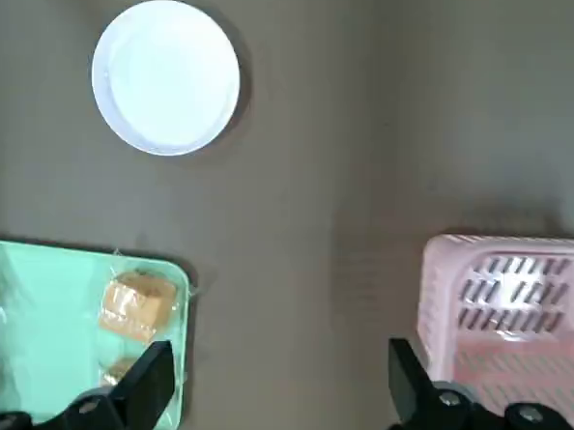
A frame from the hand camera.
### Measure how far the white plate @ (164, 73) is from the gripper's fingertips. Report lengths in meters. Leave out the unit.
0.423

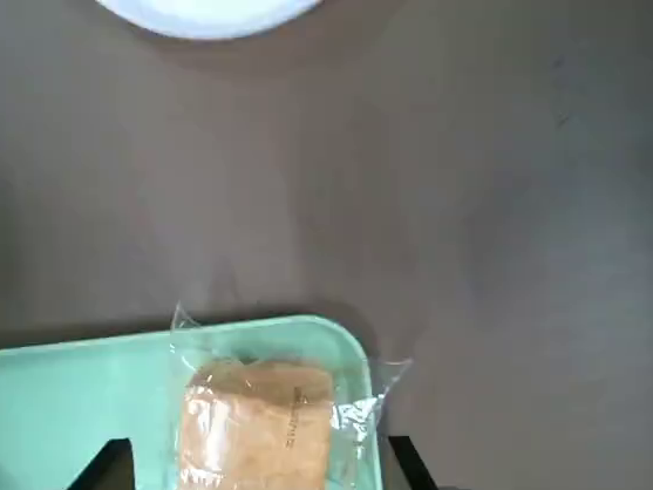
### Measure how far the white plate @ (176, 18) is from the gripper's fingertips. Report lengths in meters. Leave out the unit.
0.211

